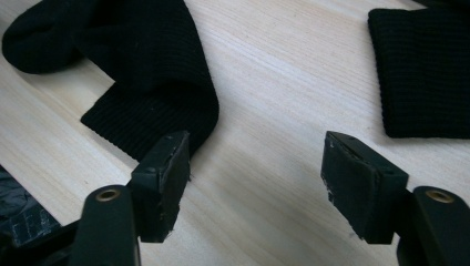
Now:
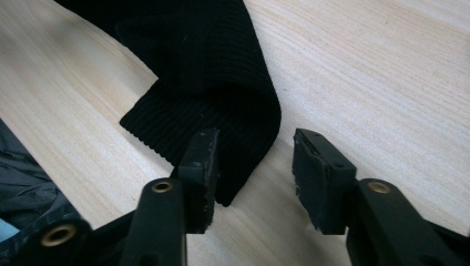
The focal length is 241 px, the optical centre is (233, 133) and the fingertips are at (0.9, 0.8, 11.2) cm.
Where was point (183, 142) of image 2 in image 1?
[134, 131]
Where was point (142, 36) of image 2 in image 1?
[97, 43]
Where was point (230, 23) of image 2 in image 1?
[174, 29]
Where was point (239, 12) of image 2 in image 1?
[183, 19]
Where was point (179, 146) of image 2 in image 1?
[130, 135]
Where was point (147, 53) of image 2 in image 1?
[102, 58]
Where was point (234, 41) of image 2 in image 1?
[176, 44]
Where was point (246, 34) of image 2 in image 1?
[187, 38]
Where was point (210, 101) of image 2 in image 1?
[159, 97]
